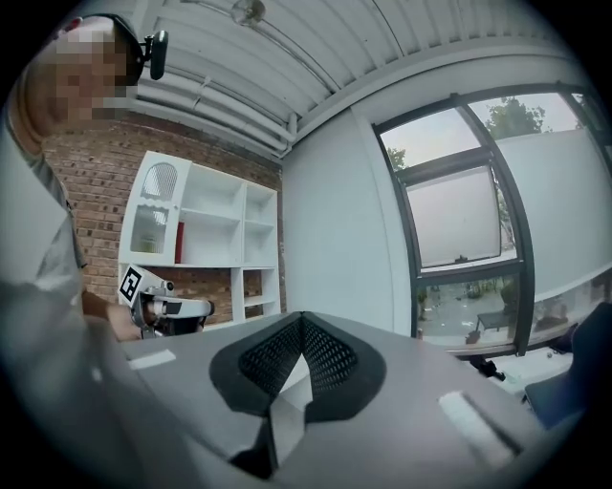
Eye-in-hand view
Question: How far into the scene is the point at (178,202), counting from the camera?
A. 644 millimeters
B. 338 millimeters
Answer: A

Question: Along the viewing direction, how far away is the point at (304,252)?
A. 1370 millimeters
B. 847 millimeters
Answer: A

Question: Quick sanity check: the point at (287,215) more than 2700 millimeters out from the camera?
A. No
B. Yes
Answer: A

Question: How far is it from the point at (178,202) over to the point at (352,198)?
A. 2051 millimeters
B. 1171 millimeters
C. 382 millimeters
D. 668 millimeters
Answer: B

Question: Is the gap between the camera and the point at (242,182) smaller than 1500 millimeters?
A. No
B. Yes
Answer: B

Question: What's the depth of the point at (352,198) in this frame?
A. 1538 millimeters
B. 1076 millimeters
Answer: B

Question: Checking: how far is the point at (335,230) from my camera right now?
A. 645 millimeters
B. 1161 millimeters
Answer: B

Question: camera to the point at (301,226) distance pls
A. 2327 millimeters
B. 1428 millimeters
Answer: B

